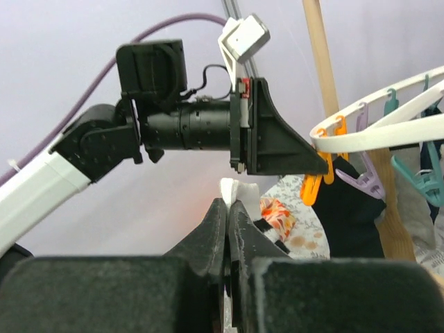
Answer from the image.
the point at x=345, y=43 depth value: 68.2 cm
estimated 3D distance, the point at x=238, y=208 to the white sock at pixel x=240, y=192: 1.6 cm
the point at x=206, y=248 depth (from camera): 8.5 cm
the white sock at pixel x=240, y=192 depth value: 14.2 cm
